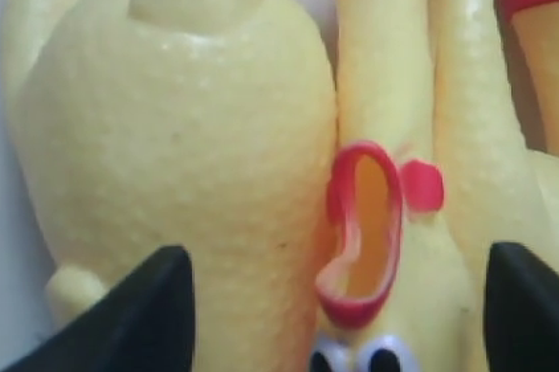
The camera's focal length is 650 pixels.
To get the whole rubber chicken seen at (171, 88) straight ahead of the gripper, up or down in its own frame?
up

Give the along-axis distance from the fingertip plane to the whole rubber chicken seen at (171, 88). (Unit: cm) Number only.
2.5

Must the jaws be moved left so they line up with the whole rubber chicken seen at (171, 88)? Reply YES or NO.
YES

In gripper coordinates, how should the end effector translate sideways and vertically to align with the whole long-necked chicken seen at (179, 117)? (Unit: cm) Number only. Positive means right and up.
[-3.2, 2.6]

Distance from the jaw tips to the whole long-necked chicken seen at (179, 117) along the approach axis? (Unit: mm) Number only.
23

